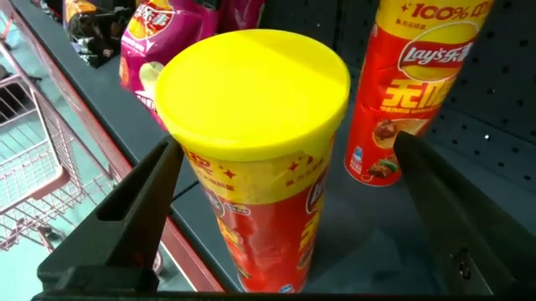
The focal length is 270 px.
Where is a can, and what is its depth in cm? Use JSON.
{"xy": [425, 29], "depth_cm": 17.2}
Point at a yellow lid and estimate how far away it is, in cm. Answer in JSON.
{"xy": [254, 86], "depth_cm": 9.1}
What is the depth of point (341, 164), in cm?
33.0
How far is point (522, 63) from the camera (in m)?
0.24
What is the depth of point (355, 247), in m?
0.27
